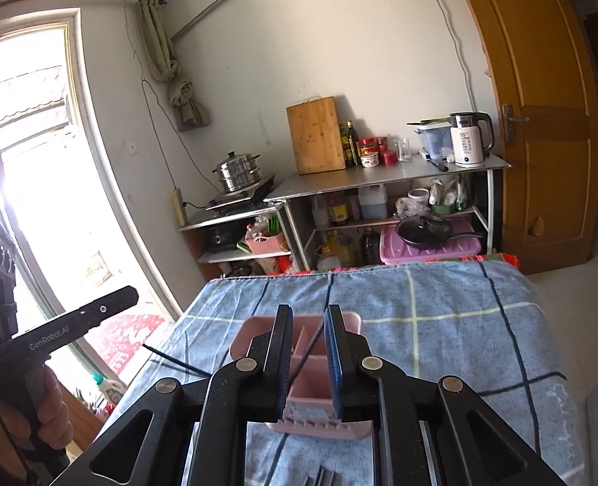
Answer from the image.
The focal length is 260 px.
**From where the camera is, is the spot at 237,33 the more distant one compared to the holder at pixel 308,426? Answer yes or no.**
Yes.

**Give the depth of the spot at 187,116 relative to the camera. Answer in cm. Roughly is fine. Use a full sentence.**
The spot at 187,116 appears at a camera distance of 156 cm.

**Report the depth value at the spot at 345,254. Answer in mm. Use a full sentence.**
The distance from the camera to the spot at 345,254 is 1665 mm.

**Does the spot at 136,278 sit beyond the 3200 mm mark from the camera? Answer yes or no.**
No.

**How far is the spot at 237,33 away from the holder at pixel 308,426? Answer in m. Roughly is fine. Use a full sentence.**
A string stretched from the spot at 237,33 to the holder at pixel 308,426 would measure 1.97 m.

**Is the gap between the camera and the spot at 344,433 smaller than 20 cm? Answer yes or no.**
No.

